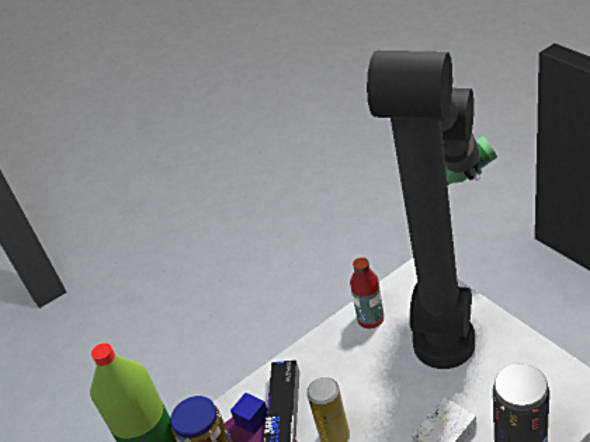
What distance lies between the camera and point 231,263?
290.8 centimetres

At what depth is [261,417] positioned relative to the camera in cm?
139.6

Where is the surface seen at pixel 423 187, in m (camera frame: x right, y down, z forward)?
(0.185, -0.048, 1.125)

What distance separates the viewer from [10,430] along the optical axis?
2.525 metres

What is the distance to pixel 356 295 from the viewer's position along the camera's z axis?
1471 millimetres

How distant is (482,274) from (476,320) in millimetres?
1181

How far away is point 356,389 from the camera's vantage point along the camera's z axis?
4.666 ft

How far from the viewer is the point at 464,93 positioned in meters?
1.264

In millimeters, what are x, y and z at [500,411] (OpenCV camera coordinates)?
(315, 293, 1186)

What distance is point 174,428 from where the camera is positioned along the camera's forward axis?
1.263 meters

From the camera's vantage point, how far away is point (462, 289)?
1.363 metres
